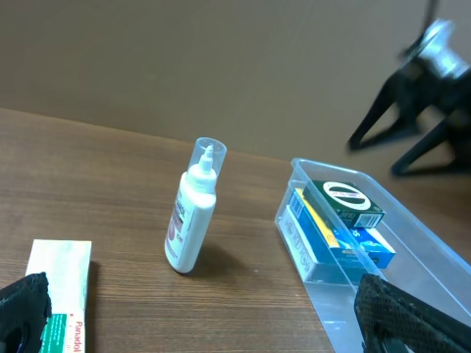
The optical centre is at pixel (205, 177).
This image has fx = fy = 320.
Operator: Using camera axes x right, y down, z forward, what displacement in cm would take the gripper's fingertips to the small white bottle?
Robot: (-0.7, -1.4, 19.3)
